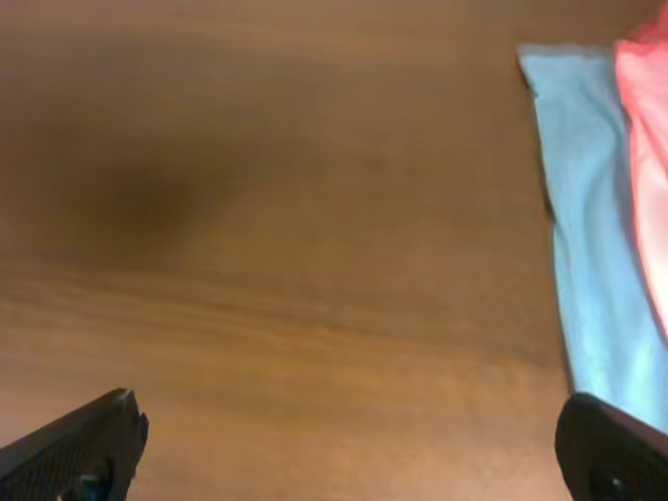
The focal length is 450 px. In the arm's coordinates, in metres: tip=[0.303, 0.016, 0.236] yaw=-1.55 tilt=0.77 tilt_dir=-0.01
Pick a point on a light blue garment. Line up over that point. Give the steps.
Light blue garment: pixel (624, 369)
Going straight down, the gripper lands at: (338, 412)
Gap right in the image ≈ 0.208 m
Gap up in the image ≈ 0.032 m
Image right, in the arm's axes = (cos(yaw), sin(yaw)) = (cos(-1.55), sin(-1.55)) = (0.021, -1.000)
Image up, in the arm's axes = (-sin(yaw), cos(yaw)) = (1.000, 0.021)
Move = gap right × image right + gap up × image up = 0.208 × (0.021, -1.000) + 0.032 × (1.000, 0.021) = (0.036, -0.207) m
Target = tip + move = (0.303, 0.016) + (0.036, -0.207) = (0.339, -0.191) m
Distance to move = √(0.036² + (-0.207)²) = 0.210 m
Lined up already (within 0.02 m)? 0.210 ≥ 0.02, so no
